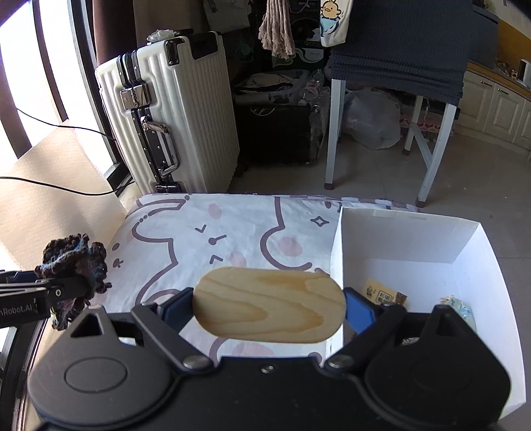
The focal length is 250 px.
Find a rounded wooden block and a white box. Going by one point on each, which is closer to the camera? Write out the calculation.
Rounded wooden block: at (268, 307), depth ≈ 11.9 cm
White box: at (472, 245), depth ≈ 32.6 cm
Depths: 11.9 < 32.6
Answer: rounded wooden block
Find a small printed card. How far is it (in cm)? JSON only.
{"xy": [382, 293], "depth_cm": 33.8}
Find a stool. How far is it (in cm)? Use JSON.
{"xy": [398, 49], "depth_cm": 41.1}
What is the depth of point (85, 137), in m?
0.479
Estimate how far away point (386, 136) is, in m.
0.940
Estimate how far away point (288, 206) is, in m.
0.508
